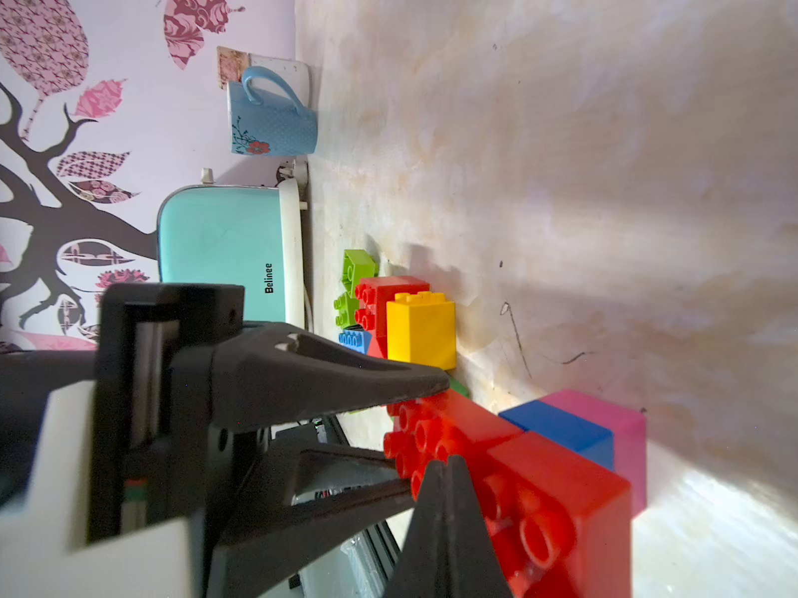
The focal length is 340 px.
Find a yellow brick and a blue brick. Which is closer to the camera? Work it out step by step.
Yellow brick: pixel (421, 316), depth ≈ 19.1 cm
Blue brick: pixel (570, 430), depth ≈ 10.5 cm
Depths: 10.5 < 19.1
Closer: blue brick
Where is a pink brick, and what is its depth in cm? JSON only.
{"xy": [624, 420], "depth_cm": 11.0}
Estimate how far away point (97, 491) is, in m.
0.087
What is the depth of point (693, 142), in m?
0.097
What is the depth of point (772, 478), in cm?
8.6
